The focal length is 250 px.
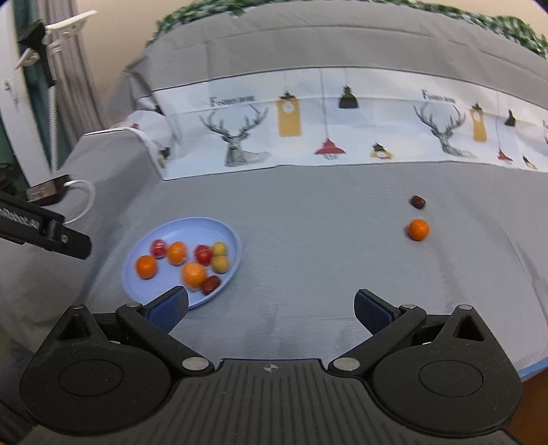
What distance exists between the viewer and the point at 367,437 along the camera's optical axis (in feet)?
0.11

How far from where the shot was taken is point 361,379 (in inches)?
2.00

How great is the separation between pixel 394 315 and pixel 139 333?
0.299 ft

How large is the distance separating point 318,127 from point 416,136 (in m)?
0.29

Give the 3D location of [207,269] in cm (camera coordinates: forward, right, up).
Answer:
(38.3, -10.0, -6.1)

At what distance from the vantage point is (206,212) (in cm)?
51.0

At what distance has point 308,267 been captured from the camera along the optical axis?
0.37 m

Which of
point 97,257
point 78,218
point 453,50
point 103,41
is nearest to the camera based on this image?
point 78,218

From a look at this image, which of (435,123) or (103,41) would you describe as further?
(103,41)

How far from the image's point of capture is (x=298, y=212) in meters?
0.47

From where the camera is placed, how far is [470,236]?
0.36 m

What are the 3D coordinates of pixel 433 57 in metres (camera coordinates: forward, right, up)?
(0.512, 0.473, 0.507)

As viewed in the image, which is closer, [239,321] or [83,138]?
[239,321]

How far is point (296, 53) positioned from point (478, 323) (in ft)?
2.39

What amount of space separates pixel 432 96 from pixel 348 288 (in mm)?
641

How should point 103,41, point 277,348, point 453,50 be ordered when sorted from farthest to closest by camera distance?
point 103,41, point 453,50, point 277,348

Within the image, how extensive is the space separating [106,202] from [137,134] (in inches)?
8.48

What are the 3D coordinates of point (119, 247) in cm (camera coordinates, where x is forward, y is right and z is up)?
(44.8, -30.8, -3.6)

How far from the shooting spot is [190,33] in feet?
1.89

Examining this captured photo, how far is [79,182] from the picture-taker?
0.36 metres

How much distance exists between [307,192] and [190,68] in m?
0.51

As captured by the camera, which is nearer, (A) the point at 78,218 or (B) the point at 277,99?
(A) the point at 78,218

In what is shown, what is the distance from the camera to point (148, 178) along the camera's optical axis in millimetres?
579
